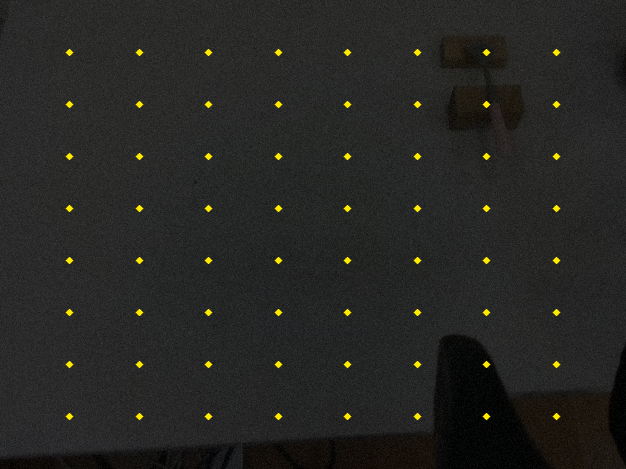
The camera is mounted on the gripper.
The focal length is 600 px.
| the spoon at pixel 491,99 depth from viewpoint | 54.3 cm |
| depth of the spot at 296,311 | 49.7 cm |
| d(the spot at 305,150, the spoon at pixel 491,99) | 17.6 cm |
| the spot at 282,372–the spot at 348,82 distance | 29.7 cm |
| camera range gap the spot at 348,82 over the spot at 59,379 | 12.1 cm |
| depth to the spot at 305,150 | 56.6 cm |
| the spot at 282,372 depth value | 47.6 cm |
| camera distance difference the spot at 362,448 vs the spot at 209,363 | 86.2 cm |
